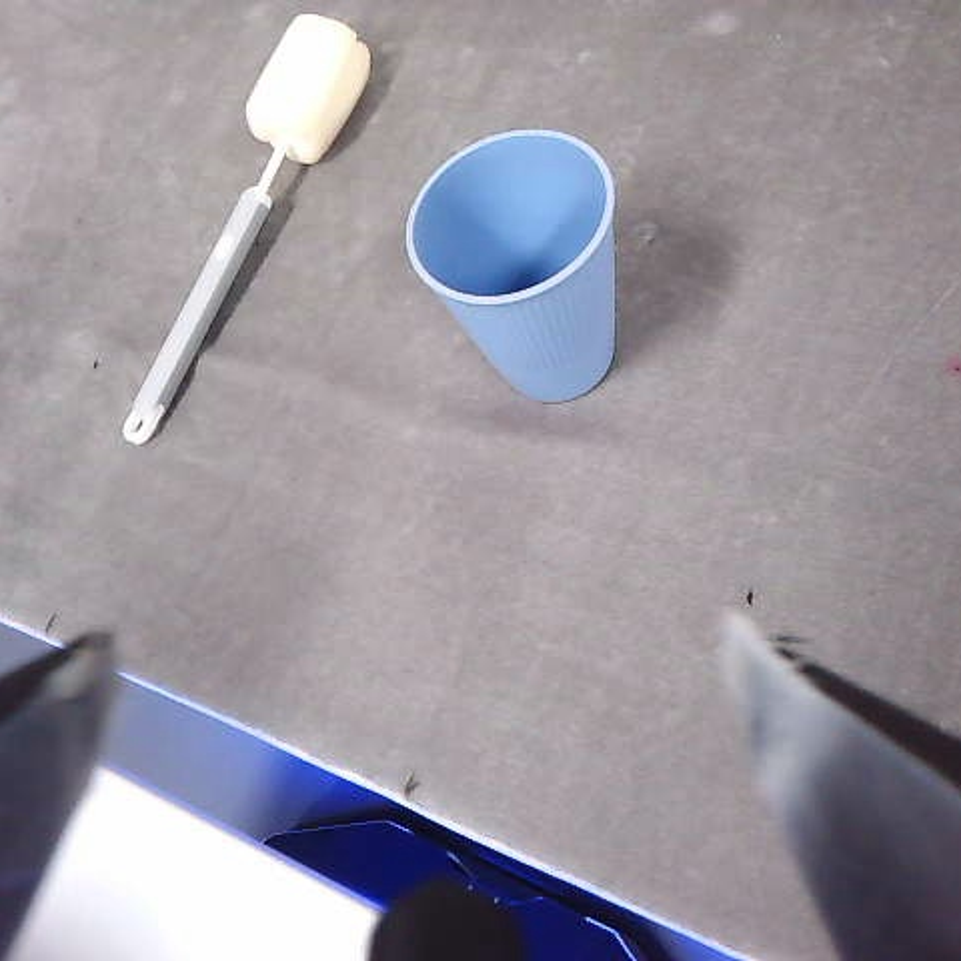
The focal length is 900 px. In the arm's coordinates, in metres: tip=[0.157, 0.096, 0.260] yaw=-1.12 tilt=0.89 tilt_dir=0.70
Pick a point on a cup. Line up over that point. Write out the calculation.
Cup: pixel (509, 229)
Spot straight below the gripper: (609, 839)
Error right in the picture ~ -0.016 m
Error up in the picture ~ 0.253 m
Picture right, in the arm's axes = (cos(yaw), sin(yaw)) = (cos(-1.12), sin(-1.12)) = (0.436, -0.900)
Picture up, in the arm's axes = (-sin(yaw), cos(yaw)) = (0.900, 0.436)
Move = error right * picture right + error up * picture up = -0.016 * (0.436, -0.900) + 0.253 * (0.900, 0.436) = (0.221, 0.125) m
New position = tip + move = (0.157, 0.096) + (0.221, 0.125) = (0.378, 0.221) m
Length of the move = sqrt(0.221**2 + 0.125**2) = 0.254 m
Lined up to begin with (within 0.02 m)? 0.254 >= 0.02, so no
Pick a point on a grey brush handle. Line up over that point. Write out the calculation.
Grey brush handle: pixel (243, 225)
Spot straight below the gripper: (609, 839)
Error right in the picture ~ -0.183 m
Error up in the picture ~ 0.338 m
Picture right, in the arm's axes = (cos(yaw), sin(yaw)) = (cos(-1.12), sin(-1.12)) = (0.436, -0.900)
Picture up, in the arm's axes = (-sin(yaw), cos(yaw)) = (0.900, 0.436)
Move = error right * picture right + error up * picture up = -0.183 * (0.436, -0.900) + 0.338 * (0.900, 0.436) = (0.224, 0.312) m
New position = tip + move = (0.157, 0.096) + (0.224, 0.312) = (0.381, 0.408) m
Length of the move = sqrt(0.224**2 + 0.312**2) = 0.384 m
Lined up to begin with (within 0.02 m)? 0.384 >= 0.02, so no
